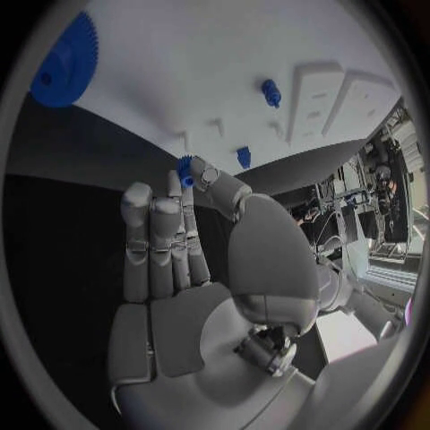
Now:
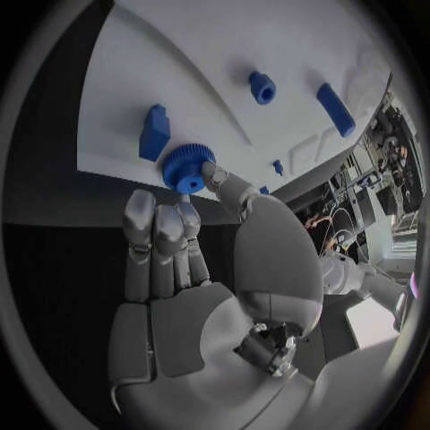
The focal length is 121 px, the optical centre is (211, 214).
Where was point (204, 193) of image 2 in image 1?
[134, 126]
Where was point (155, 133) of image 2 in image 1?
moved
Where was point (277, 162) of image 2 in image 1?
[270, 84]
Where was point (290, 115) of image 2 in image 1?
out of view
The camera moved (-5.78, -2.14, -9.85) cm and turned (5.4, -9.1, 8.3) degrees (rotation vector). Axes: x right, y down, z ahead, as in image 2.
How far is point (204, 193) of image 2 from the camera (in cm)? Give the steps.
Match in image 1: (134, 126)
Lens distortion: too large to triangulate
Estimated depth ~ 21.0 cm
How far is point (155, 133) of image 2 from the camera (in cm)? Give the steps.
Match in image 1: it moved, so can't triangulate
Estimated depth ~ 5.6 cm
